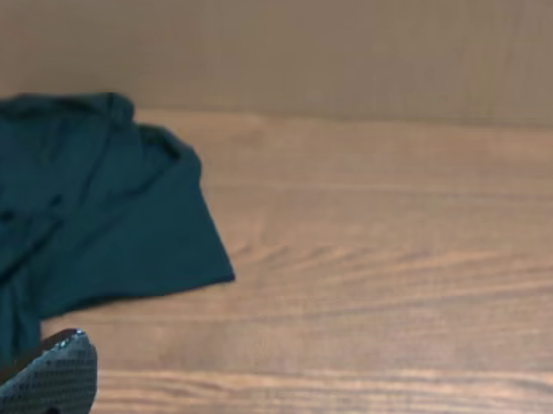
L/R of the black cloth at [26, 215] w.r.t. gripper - left
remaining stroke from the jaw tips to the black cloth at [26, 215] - 27 cm
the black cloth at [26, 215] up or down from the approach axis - down
